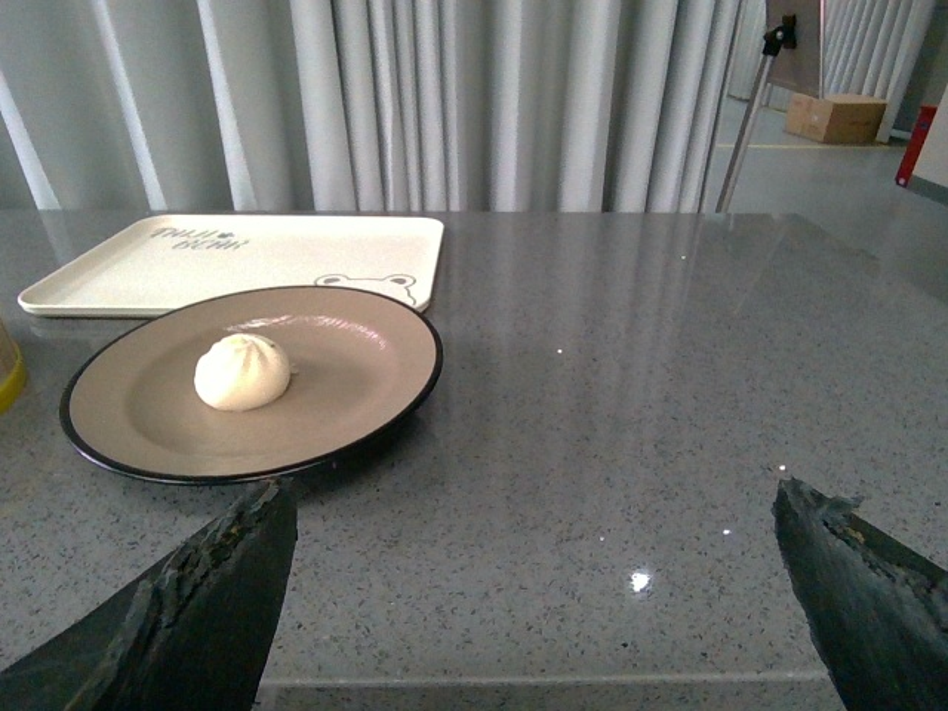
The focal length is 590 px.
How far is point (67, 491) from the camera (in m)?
0.33
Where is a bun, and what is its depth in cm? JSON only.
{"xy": [245, 372], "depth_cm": 35.8}
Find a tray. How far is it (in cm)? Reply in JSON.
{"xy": [178, 265], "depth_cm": 63.1}
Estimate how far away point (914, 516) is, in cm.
31.9
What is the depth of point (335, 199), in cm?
80.5
